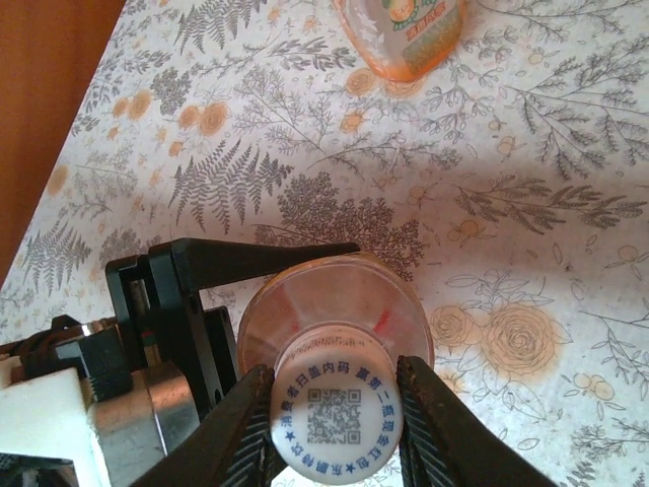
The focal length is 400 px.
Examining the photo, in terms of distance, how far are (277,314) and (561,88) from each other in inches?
9.92

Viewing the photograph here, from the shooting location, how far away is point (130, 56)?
1.807 feet

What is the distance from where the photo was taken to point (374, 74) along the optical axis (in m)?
0.340

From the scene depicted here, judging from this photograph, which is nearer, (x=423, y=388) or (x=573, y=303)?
(x=423, y=388)

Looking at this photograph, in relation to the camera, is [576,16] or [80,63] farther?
[80,63]

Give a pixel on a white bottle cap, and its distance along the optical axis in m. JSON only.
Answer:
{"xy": [335, 416], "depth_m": 0.085}

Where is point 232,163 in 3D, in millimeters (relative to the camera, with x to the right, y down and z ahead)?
(-93, -83, 394)

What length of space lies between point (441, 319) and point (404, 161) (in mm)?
122

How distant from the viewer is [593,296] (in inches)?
8.82

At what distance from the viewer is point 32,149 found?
601 millimetres

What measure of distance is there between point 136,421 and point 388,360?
0.198ft

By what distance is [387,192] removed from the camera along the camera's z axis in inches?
11.96

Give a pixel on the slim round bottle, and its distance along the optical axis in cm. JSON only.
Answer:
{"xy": [335, 305], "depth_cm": 12.8}

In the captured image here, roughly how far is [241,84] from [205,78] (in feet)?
0.211

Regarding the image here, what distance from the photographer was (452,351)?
25.2 centimetres

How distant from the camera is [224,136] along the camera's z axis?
0.411m

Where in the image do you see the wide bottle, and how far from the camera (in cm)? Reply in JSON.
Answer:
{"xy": [401, 30], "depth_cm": 25.8}

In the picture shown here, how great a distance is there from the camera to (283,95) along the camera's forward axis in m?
0.385

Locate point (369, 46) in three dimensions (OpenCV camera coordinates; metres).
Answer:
(0.031, -0.141, 0.276)
